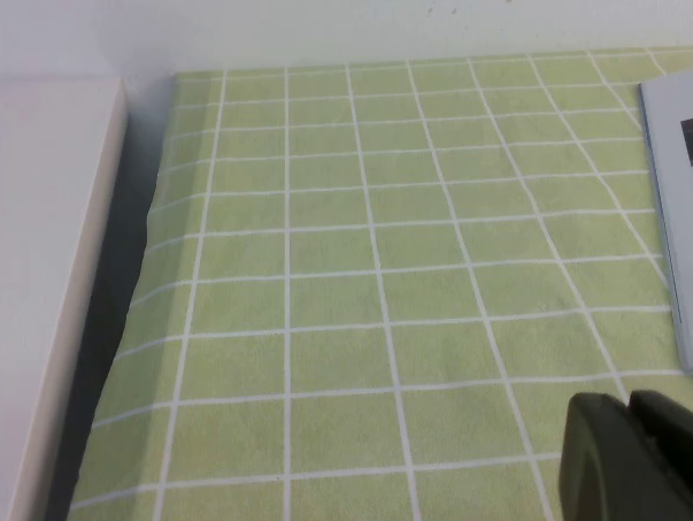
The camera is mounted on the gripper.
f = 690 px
Work out how far the spot at pixel (x=660, y=332) is from the camera's viewpoint.
13.5 inches
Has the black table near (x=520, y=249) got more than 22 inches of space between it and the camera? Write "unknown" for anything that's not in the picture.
unknown
closer one? the spot at pixel (x=275, y=78) / the spot at pixel (x=389, y=217)
the spot at pixel (x=389, y=217)
Give me the depth of the white ledge near (x=41, y=270). Write "unknown" for anything that's not in the picture.
15.5 inches
